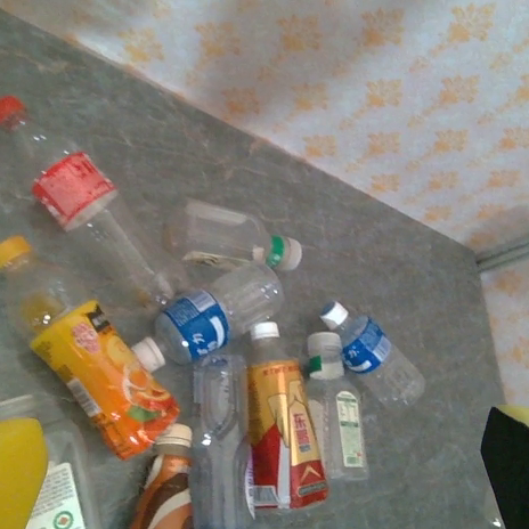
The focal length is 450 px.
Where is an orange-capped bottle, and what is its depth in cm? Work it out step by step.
Location: (68, 331)
Edges: (49, 364), (106, 319)
Size in pixels = sqrt((106 - 49)^2 + (364 - 319)^2) = 73 px
True size ≈ 5.5 cm
Depth = focal length * true size / size in pixels = 450 * 5.5 / 73 = 33.9 cm
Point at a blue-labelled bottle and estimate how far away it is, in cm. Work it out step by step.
Location: (388, 373)
Edges: (327, 305), (412, 402)
Size in pixels = sqrt((412 - 327)^2 + (402 - 305)^2) = 129 px
True size ≈ 16.6 cm
Depth = focal length * true size / size in pixels = 450 * 16.6 / 129 = 57.9 cm
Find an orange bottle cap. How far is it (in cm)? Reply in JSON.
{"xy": [15, 245], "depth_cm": 36.2}
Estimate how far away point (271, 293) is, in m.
0.464
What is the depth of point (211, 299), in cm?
43.1
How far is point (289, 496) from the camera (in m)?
0.407
